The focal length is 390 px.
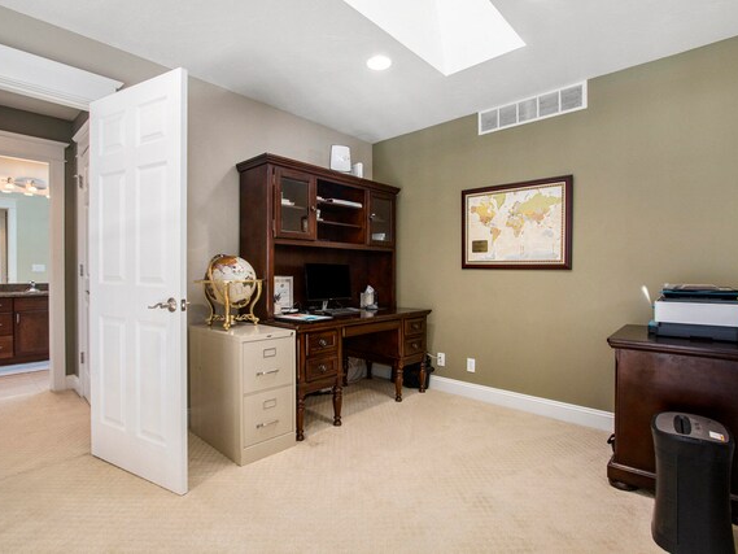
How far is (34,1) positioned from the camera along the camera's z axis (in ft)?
6.61

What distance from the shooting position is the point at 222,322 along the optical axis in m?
2.77

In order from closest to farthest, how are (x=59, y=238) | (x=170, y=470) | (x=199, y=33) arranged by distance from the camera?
(x=170, y=470) → (x=199, y=33) → (x=59, y=238)

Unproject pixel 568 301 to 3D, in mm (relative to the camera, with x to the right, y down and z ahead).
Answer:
(1526, 189, 3015)

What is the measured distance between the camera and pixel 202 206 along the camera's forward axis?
287 cm

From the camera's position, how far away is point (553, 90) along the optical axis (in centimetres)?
305

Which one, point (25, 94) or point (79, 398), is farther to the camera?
point (79, 398)

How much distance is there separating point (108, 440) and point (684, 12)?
4.05m

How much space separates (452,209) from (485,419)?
185 cm

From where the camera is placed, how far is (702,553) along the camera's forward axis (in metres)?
1.54

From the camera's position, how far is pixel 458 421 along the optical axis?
9.76 feet

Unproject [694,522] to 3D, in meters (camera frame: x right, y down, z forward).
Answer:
(1.28, 0.97, 1.57)

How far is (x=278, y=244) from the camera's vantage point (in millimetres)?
3070

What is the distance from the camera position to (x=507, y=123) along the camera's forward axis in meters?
3.29

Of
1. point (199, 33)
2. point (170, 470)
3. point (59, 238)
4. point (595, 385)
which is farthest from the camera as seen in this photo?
point (59, 238)

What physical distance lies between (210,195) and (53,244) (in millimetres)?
1861

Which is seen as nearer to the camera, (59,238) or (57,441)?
(57,441)

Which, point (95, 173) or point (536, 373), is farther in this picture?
point (536, 373)

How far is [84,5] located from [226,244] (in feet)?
5.27

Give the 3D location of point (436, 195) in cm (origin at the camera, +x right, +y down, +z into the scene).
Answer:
(65, -79, 376)

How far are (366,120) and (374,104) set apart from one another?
328 millimetres

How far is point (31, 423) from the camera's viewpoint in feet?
9.16

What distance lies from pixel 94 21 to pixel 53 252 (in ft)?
7.43
